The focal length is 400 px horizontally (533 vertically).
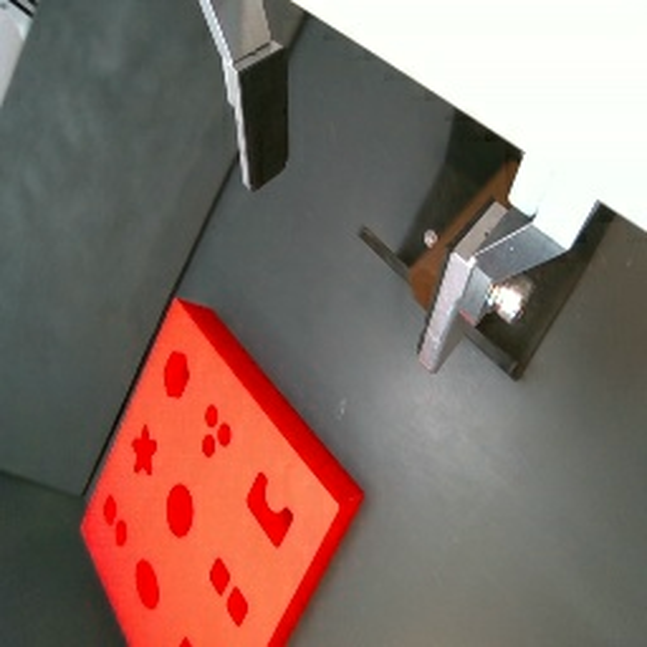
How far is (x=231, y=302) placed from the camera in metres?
0.428

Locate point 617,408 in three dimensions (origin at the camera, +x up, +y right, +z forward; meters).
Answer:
(-0.040, 0.197, 0.255)

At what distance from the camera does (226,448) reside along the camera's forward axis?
347 millimetres

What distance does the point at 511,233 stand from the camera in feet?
0.305

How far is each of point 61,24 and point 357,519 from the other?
442 millimetres

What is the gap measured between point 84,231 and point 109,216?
0.100 feet

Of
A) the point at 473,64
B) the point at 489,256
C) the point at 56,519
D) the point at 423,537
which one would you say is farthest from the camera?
the point at 56,519

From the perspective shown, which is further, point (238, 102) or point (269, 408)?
point (269, 408)

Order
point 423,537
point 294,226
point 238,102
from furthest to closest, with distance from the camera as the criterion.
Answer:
point 294,226 > point 423,537 > point 238,102

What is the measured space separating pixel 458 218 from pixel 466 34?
0.194m

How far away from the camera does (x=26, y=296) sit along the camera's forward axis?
436 millimetres

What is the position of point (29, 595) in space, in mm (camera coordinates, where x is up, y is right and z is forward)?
(-215, -306, 419)

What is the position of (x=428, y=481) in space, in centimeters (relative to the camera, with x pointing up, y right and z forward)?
(-9.1, 8.8, 30.9)

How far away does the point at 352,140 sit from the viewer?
0.374 m

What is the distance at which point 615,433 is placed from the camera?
0.834 feet

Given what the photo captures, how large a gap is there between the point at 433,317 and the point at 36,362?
496 mm

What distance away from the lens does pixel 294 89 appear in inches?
16.32

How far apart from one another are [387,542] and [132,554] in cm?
25.4

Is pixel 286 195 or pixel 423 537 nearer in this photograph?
pixel 423 537

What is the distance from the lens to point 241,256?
0.427 metres

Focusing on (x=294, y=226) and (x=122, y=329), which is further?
(x=122, y=329)

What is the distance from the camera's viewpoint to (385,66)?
1.197ft

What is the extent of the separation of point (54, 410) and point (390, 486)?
409 mm
